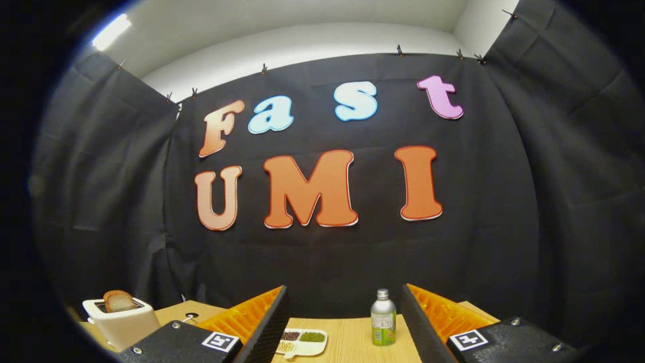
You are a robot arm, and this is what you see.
### In terms of depth, which comes first from the camera: the divided dish at (303, 342) or point (453, 235)? Format: JSON
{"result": "divided dish at (303, 342)"}

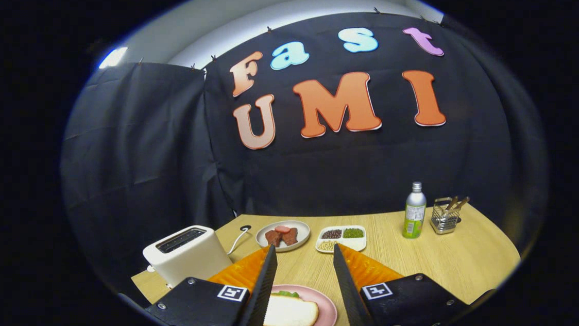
### In terms of depth, which comes first from the camera: the white toaster at (187, 254) or the divided white tray at (342, 239)? Format: JSON
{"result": "white toaster"}

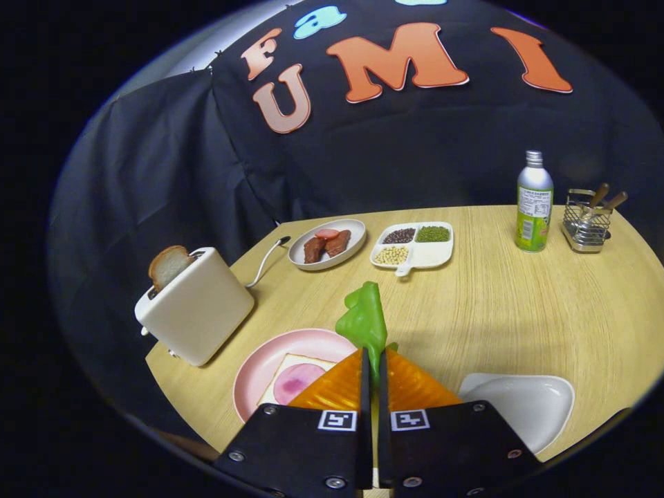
### In terms of depth, which comes first from the camera: the wooden table at (548, 311) or point (203, 357)? Format: JSON
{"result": "wooden table at (548, 311)"}

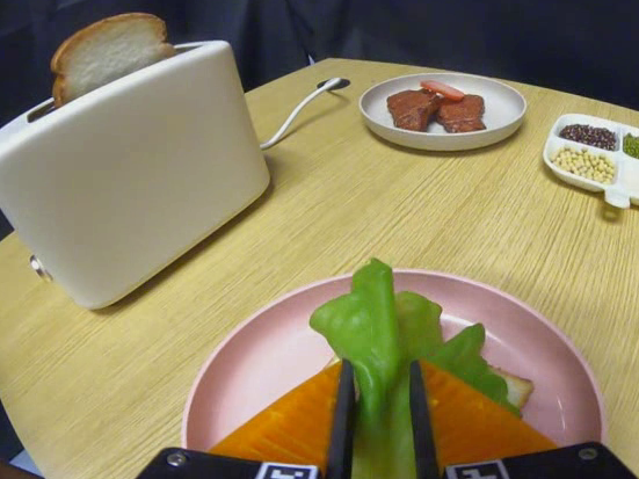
### In terms of depth, which comes first from the camera: point (161, 240) or point (534, 146)? Format: JSON
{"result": "point (161, 240)"}

